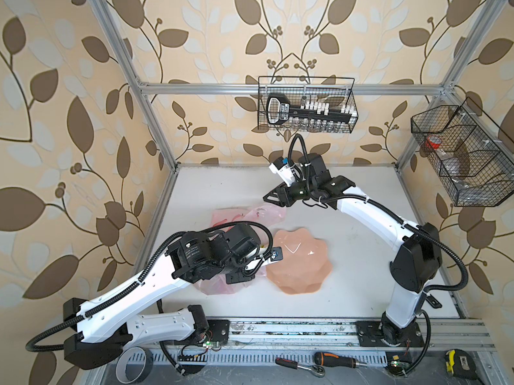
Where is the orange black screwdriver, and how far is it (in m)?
(321, 358), 0.686 m
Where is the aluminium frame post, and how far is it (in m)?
(150, 109), 1.006 m
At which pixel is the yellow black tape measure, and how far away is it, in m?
(458, 362), 0.682 m
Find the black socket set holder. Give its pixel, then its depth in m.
(279, 110), 0.857 m
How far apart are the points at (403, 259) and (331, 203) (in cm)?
20.2
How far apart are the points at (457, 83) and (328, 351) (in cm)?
104.4
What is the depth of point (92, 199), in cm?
73.0
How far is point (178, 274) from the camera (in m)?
0.405
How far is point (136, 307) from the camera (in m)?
0.400
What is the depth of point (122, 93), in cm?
87.1
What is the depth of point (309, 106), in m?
0.837
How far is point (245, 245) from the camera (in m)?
0.477
